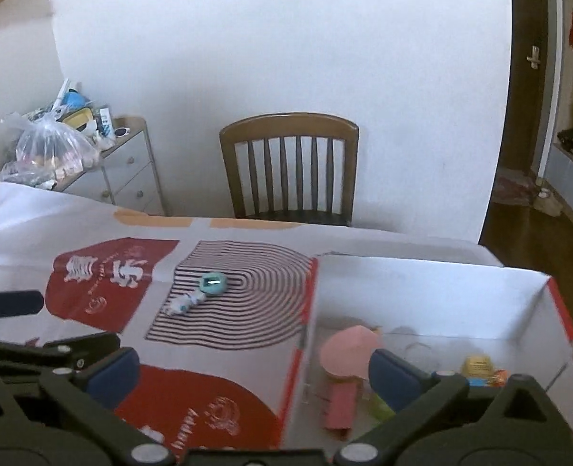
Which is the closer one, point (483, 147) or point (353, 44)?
point (353, 44)

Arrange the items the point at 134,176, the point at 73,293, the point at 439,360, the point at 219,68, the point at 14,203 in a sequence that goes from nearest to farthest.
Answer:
the point at 439,360
the point at 73,293
the point at 14,203
the point at 219,68
the point at 134,176

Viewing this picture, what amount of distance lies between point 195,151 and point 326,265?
1.03 m

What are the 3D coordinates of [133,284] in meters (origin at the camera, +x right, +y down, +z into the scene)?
(-0.228, 0.075, 0.492)

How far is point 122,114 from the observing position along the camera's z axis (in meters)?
1.21

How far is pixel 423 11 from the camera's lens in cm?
87.4

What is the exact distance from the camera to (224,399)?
33.5cm

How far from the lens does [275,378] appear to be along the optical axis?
1.174ft

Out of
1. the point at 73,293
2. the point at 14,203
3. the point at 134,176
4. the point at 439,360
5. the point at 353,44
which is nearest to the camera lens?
the point at 439,360

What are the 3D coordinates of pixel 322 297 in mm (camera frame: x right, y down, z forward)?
(40, 70, 382)

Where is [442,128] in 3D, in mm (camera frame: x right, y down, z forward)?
(526, -357, 1074)

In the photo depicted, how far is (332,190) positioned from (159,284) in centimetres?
85.7

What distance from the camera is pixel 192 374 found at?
0.36m

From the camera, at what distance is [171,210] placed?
4.637 feet

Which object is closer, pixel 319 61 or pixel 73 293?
pixel 73 293

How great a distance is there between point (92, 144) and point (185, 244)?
0.58 m

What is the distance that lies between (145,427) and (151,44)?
1183mm

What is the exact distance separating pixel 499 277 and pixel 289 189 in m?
0.98

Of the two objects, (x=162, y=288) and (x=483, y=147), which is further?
(x=483, y=147)

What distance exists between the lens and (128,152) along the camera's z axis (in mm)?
1113

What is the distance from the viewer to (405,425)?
63mm

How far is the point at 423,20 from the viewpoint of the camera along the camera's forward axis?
890mm

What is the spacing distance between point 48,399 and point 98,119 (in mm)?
1205
